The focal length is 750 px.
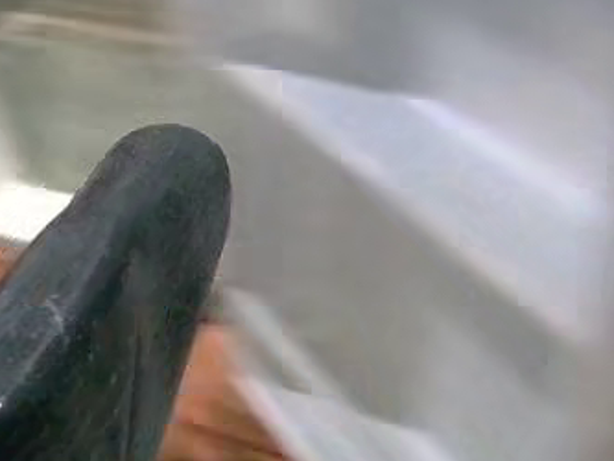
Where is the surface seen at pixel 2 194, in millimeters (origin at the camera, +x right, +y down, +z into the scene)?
(-369, -47, 957)

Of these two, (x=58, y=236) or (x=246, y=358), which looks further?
(x=246, y=358)

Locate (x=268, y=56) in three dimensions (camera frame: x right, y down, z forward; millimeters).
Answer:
(-24, -109, 459)

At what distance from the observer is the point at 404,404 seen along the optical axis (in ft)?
1.57

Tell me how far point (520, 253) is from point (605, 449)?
0.277 feet

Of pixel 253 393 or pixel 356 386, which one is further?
pixel 253 393

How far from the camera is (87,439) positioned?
0.07m

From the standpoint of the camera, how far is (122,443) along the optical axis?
2.99 inches

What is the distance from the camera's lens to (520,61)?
330mm

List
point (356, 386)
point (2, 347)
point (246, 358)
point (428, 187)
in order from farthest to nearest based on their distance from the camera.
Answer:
point (246, 358) → point (356, 386) → point (428, 187) → point (2, 347)

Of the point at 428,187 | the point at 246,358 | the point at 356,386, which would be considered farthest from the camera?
the point at 246,358

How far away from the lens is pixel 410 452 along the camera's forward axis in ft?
1.63

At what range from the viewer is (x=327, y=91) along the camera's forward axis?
434 mm

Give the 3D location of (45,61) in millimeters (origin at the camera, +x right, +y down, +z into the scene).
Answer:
(-292, -191, 856)

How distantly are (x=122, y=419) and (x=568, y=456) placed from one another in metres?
0.28

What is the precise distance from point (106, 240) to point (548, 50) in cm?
27.9

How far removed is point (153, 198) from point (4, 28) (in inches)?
33.31

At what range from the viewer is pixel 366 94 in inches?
16.55

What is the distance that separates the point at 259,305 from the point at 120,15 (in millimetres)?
386

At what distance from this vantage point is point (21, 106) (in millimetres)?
908

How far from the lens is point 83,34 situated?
815 mm

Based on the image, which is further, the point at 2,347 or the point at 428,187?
the point at 428,187
